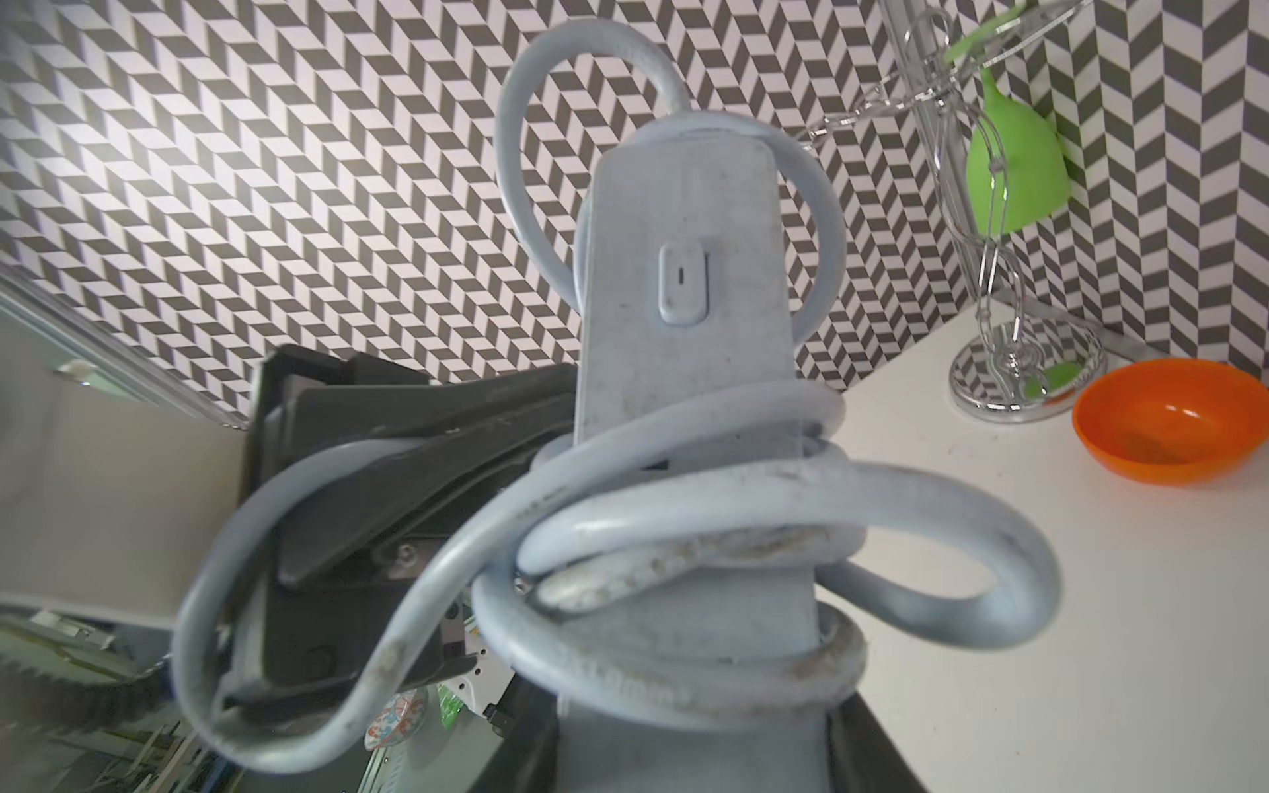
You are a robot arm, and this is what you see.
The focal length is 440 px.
What length does the oblong push switch at (682, 281) have? (in centimetres)
1.7 centimeters
Along the viewing direction, how far away is the glossy orange bowl at (1174, 425)?
A) 23.3 centimeters B) 38.1 centimeters
B
Estimate how far the green cup at (1017, 171) lies from the power strip at (680, 343) in the physical scene.
A) 20.6 centimeters B) 32.8 centimeters C) 52.4 centimeters
C
